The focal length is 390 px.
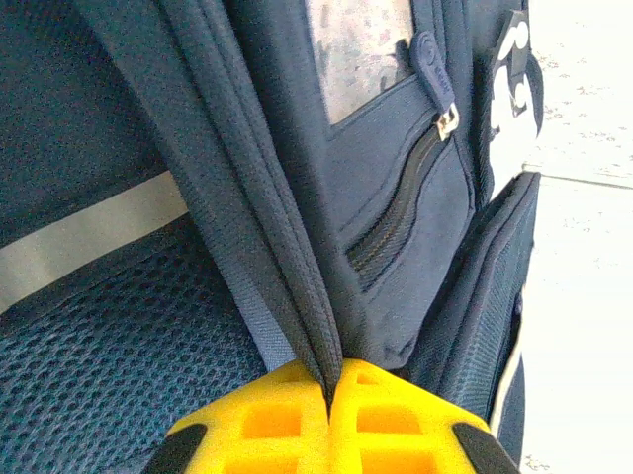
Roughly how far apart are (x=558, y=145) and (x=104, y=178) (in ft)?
2.23

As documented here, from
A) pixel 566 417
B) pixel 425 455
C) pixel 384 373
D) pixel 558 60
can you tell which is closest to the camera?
pixel 425 455

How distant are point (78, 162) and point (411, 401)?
0.08m

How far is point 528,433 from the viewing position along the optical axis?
0.62 metres

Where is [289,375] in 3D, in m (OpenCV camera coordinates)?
(-0.007, 0.029, 0.080)

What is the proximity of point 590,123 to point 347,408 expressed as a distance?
23.92 inches

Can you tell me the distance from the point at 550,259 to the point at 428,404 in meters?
0.72

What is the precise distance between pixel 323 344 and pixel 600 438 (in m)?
0.70

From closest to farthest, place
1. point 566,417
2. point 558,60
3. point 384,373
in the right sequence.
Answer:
point 384,373 → point 558,60 → point 566,417

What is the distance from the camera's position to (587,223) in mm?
662

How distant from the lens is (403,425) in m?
0.07

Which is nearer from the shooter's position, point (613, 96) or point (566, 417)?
point (613, 96)

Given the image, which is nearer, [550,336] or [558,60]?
[558,60]

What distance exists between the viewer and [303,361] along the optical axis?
0.08 m

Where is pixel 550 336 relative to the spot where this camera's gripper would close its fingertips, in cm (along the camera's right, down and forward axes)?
(38.1, 13.0, 54.8)

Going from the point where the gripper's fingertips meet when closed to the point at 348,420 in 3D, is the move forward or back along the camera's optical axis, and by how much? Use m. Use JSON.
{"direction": "back", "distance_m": 0.029}

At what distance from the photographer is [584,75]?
1.444ft

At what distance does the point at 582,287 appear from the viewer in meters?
0.64

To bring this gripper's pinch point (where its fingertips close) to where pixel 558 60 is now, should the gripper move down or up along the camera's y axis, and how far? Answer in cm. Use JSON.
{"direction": "up", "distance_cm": 23.5}

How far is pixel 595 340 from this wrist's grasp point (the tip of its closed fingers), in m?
0.68

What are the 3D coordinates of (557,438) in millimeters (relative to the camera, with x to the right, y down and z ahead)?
(367, 314, 597)

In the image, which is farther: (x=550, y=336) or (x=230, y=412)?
(x=550, y=336)

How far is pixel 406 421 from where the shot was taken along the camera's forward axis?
0.07 metres

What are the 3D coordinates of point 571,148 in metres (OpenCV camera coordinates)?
(0.390, -0.139, 0.600)

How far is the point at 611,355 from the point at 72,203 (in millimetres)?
739

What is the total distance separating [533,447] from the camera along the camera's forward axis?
609mm

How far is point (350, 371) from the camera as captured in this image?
0.08 meters
